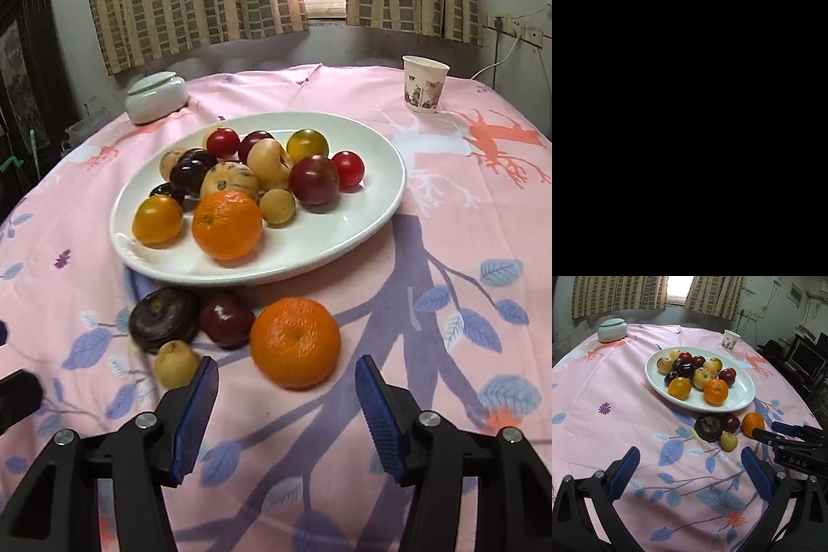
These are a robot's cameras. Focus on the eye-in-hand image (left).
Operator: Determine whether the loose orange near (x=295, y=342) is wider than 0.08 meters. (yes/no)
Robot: No
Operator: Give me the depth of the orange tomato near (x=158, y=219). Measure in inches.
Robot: 8.0 inches
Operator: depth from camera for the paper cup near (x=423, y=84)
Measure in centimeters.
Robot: 31.8 centimeters
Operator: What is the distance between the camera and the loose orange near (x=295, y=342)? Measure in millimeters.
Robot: 133 millimeters
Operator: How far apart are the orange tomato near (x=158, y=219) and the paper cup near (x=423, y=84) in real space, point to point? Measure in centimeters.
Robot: 39.6 centimeters
